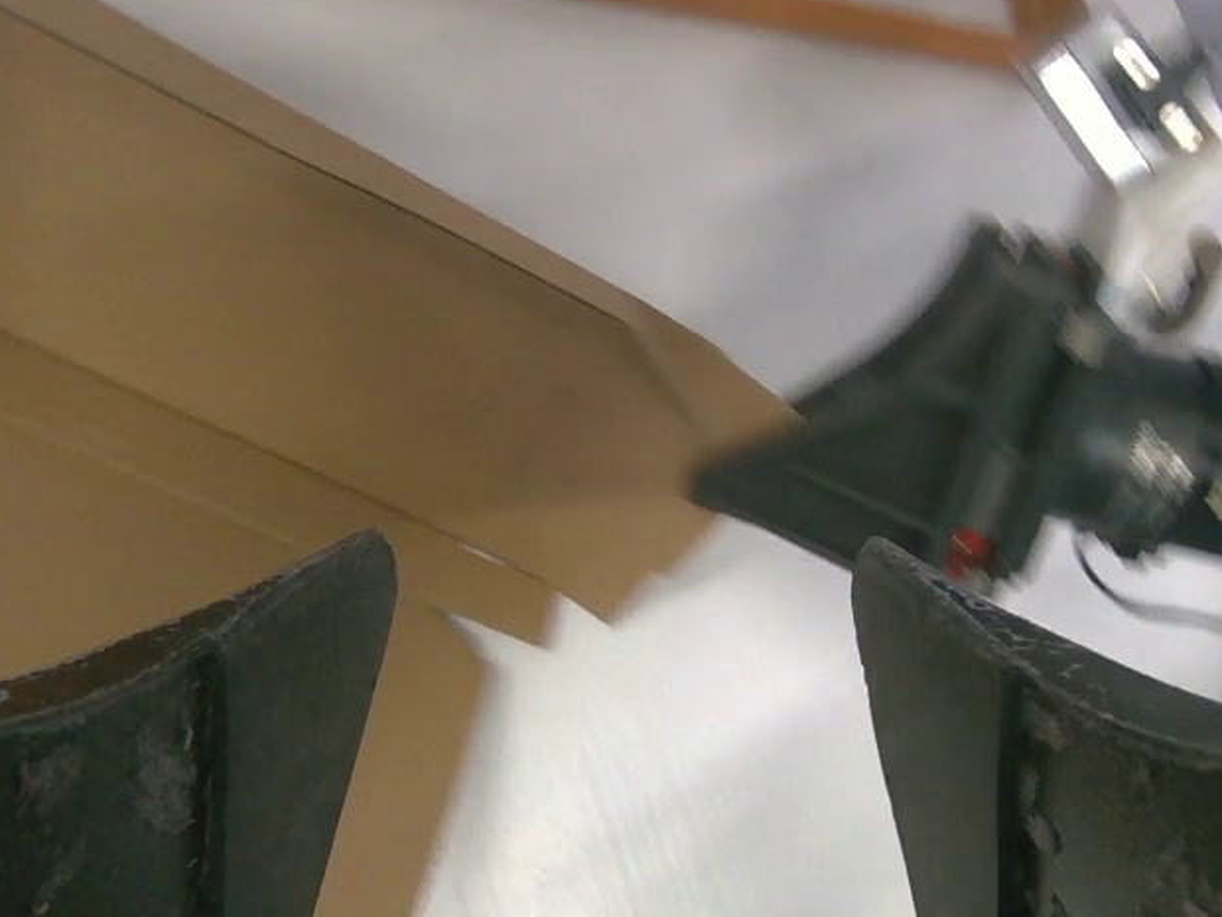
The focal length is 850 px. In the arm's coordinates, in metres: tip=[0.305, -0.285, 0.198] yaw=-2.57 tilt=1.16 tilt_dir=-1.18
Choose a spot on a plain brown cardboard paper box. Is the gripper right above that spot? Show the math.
Plain brown cardboard paper box: pixel (184, 373)
Going straight down, the gripper lands at: (448, 601)
Error right in the image ≈ -0.095 m
Error up in the image ≈ 0.070 m
Image right, in the arm's axes = (cos(yaw), sin(yaw)) = (cos(-2.57), sin(-2.57)) = (-0.841, -0.541)
Image up, in the arm's axes = (-sin(yaw), cos(yaw)) = (0.541, -0.841)
Move = error right · image right + error up · image up = -0.095 · (-0.841, -0.541) + 0.070 · (0.541, -0.841) = (0.118, -0.007) m
Goal = tip + move = (0.305, -0.285) + (0.118, -0.007) = (0.423, -0.292) m
Distance to move = √(0.118² + (-0.007)²) = 0.118 m
Lined up (within 0.02 m)? 0.118 ≥ 0.02, so no
